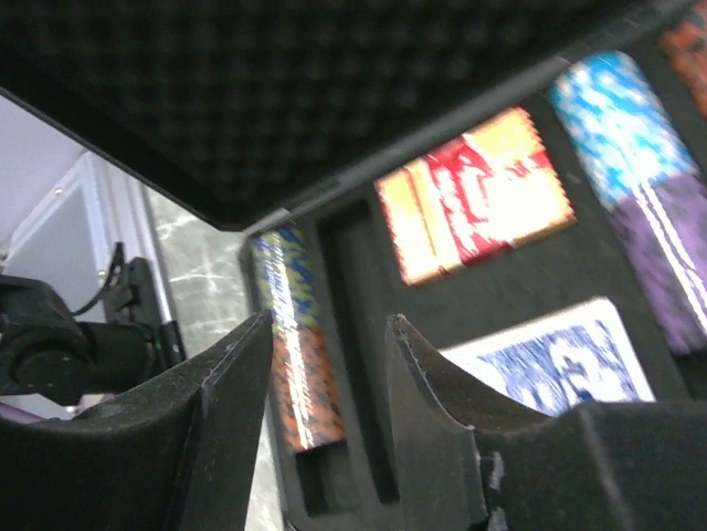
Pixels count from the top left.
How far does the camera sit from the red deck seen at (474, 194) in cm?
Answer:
about 25.3 centimeters
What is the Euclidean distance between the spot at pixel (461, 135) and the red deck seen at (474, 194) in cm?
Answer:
about 3.6 centimeters
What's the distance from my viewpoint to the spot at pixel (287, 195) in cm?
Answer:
about 32.6 centimeters
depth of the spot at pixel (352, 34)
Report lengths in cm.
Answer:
about 27.7 centimeters
